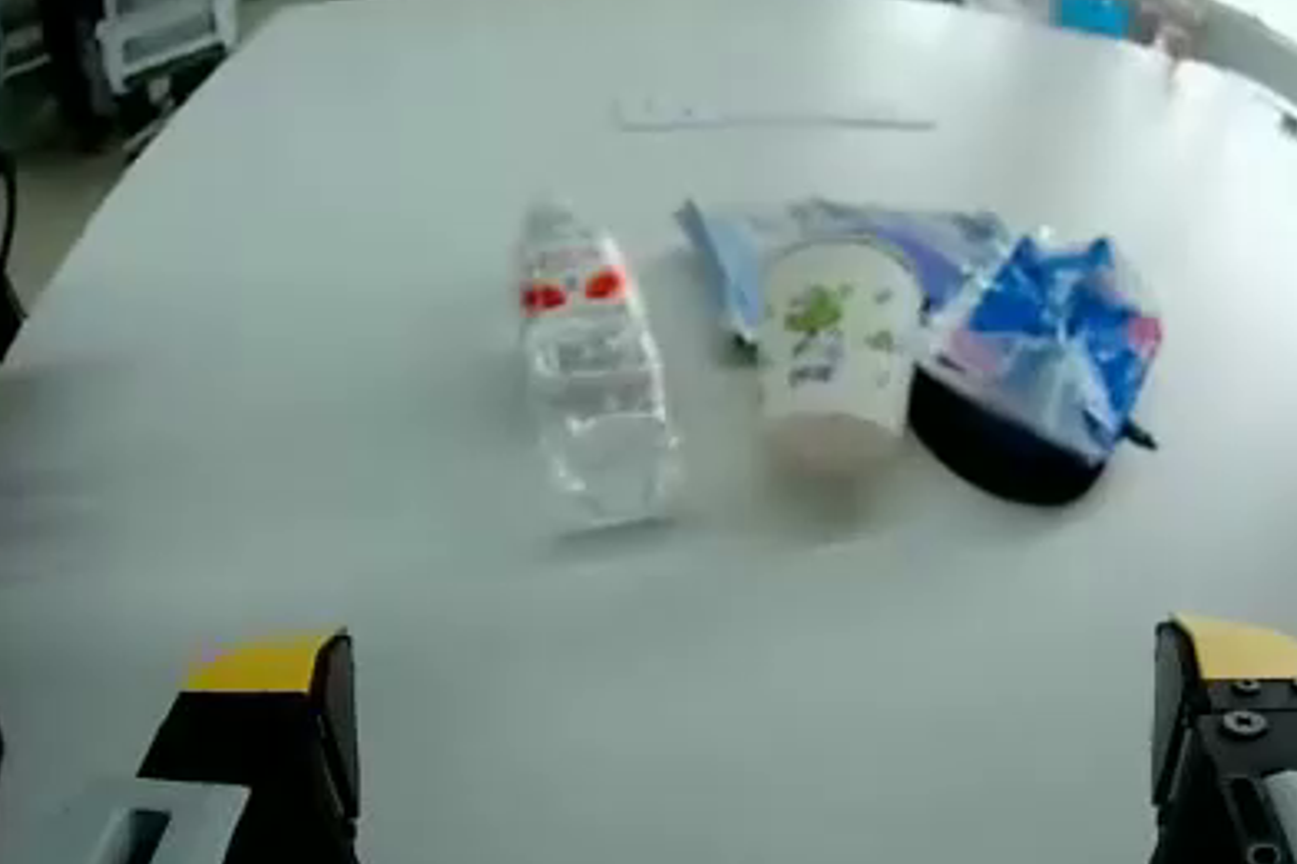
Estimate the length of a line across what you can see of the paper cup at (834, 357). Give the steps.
Actual span: about 5.8 cm
Edge pixels: (759, 357), (911, 357)
Span in pixels = 911 - 759 = 152 px
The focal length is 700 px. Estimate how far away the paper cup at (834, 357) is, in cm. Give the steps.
Depth = focal length * actual span / span in pixels = 700 * 5.8 / 152 = 26.7 cm
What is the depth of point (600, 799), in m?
0.175
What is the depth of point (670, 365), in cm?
32.7
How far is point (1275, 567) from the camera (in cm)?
25.8
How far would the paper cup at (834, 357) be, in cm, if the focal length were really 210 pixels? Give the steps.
Depth = focal length * actual span / span in pixels = 210 * 5.8 / 152 = 8.0 cm
